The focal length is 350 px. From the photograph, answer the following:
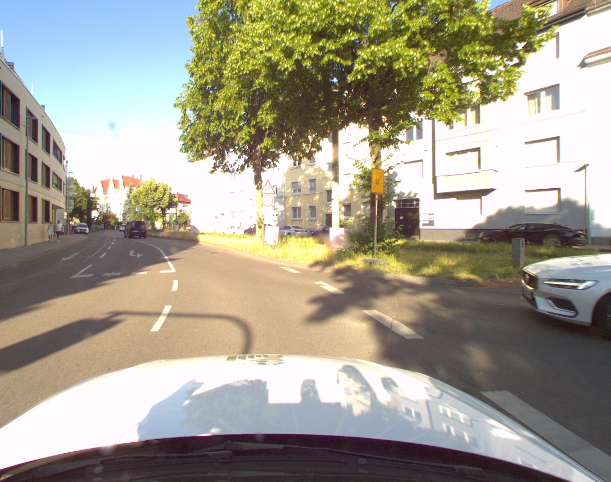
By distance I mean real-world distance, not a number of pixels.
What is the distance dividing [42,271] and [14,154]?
14.8 metres

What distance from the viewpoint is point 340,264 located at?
1103 centimetres

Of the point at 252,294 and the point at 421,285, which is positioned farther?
the point at 421,285

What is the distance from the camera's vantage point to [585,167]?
2270 cm

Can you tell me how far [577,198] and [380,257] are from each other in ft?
57.8

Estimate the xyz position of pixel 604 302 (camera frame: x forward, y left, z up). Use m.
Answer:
(4.96, -3.59, -0.73)

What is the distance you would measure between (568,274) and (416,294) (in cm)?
257

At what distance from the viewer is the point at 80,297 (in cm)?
677

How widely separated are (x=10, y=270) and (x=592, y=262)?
1510cm

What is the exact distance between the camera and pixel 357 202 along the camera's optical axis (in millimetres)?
34618

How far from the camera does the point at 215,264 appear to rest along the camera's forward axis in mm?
12702

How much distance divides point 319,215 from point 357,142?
934 inches

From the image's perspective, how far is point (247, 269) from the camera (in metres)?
11.1

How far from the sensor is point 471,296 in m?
7.24

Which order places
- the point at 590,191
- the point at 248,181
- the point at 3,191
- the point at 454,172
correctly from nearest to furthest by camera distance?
the point at 3,191 < the point at 590,191 < the point at 454,172 < the point at 248,181

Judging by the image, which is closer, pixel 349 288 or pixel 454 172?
pixel 349 288

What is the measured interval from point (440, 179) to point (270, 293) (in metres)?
23.8

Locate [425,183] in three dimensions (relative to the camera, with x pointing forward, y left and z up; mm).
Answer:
(29457, -9304, 4575)

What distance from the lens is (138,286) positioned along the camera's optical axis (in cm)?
805

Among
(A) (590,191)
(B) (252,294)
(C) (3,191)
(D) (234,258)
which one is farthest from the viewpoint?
(A) (590,191)

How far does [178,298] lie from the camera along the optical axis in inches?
265

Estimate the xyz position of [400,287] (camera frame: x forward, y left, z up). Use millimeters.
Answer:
(8237, -2015, -1005)

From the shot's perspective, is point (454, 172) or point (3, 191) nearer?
point (3, 191)
